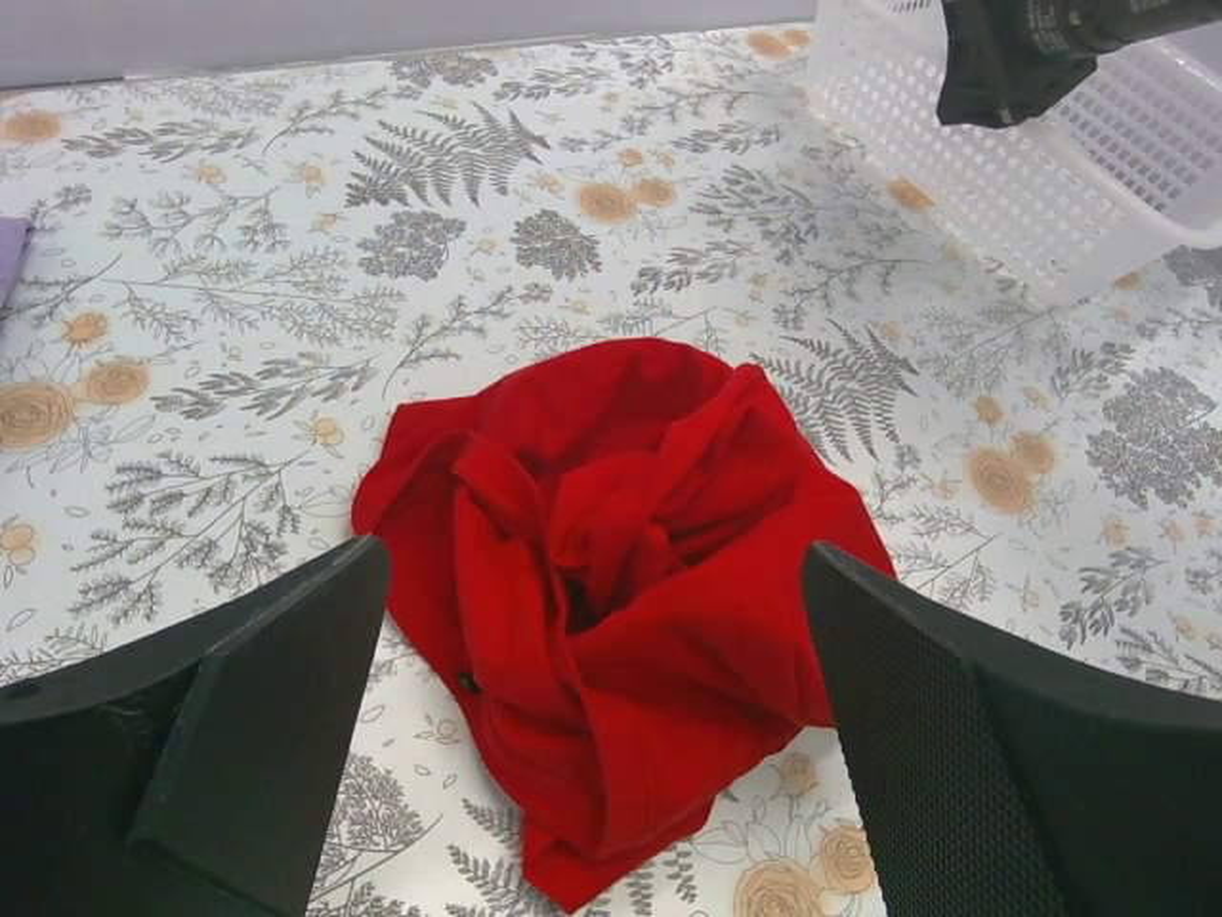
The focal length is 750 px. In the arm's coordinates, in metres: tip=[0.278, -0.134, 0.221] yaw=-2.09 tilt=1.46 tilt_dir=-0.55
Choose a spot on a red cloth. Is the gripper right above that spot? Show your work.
Red cloth: pixel (600, 520)
Spot straight below the gripper: (494, 750)
Gap right in the picture ~ 0.026 m
Gap up in the picture ~ 0.068 m
Picture right, in the arm's axes = (cos(yaw), sin(yaw)) = (cos(-2.09), sin(-2.09)) = (-0.496, -0.868)
Picture up, in the arm's axes = (-sin(yaw), cos(yaw)) = (0.868, -0.496)
Move = gap right * picture right + gap up * picture up = 0.026 * (-0.496, -0.868) + 0.068 * (0.868, -0.496) = (0.046, -0.056) m
New position = tip + move = (0.278, -0.134) + (0.046, -0.056) = (0.324, -0.190) m
Distance to move = sqrt(0.046**2 + (-0.056)**2) = 0.072 m
Lined up (within 0.02 m)? 0.072 >= 0.02, so no
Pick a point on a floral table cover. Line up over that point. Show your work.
Floral table cover: pixel (277, 256)
Spot straight below the gripper: (494, 750)
Gap right in the picture ~ -0.145 m
Gap up in the picture ~ 0.271 m
Picture right, in the arm's axes = (cos(yaw), sin(yaw)) = (cos(-2.09), sin(-2.09)) = (-0.496, -0.868)
Picture up, in the arm's axes = (-sin(yaw), cos(yaw)) = (0.868, -0.496)
Move = gap right * picture right + gap up * picture up = -0.145 * (-0.496, -0.868) + 0.271 * (0.868, -0.496) = (0.307, -0.009) m
New position = tip + move = (0.278, -0.134) + (0.307, -0.009) = (0.585, -0.143) m
Distance to move = sqrt(0.307**2 + (-0.009)**2) = 0.307 m
Lined up already (within 0.02 m)? 0.307 >= 0.02, so no
